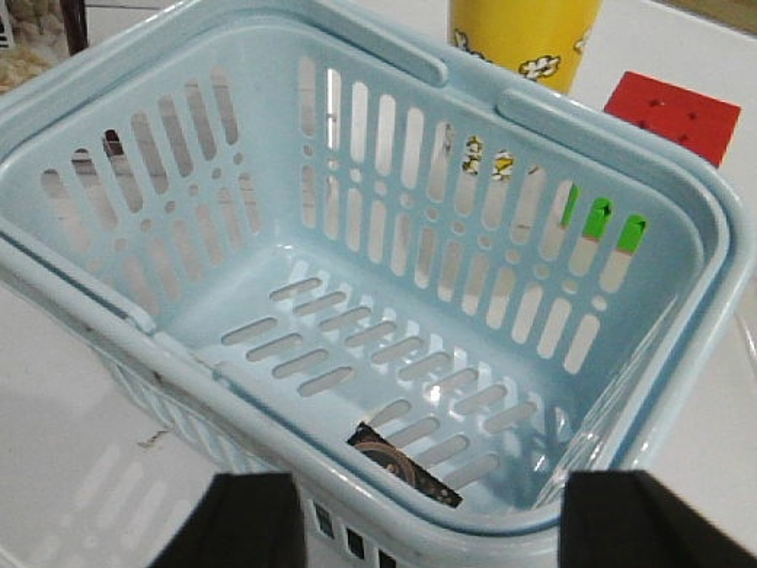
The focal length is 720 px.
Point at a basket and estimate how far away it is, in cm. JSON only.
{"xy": [310, 222], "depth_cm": 50.5}
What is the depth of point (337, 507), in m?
0.233
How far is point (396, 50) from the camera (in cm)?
37.8
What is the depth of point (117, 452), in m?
0.430
